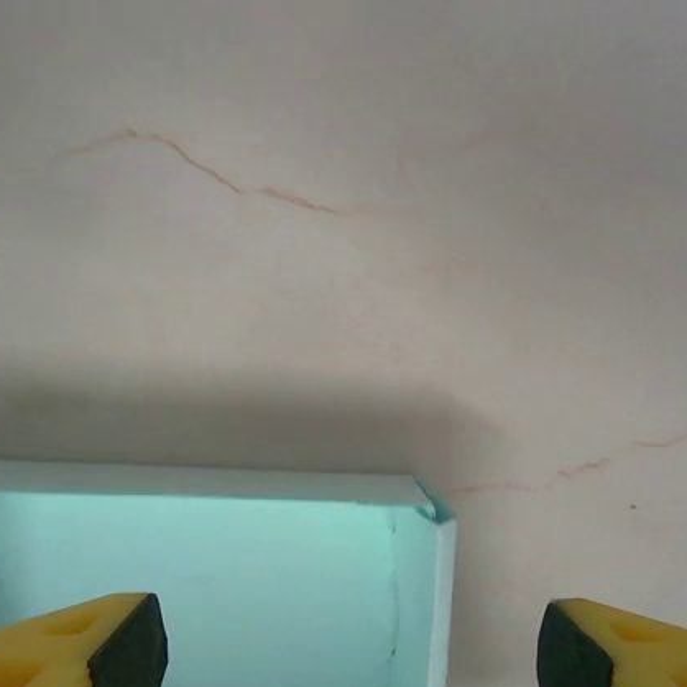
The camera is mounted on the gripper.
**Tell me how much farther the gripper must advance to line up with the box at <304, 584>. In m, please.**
approx. 0.100m

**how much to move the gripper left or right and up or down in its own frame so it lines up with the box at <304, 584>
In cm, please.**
left 1.6cm, down 8.6cm

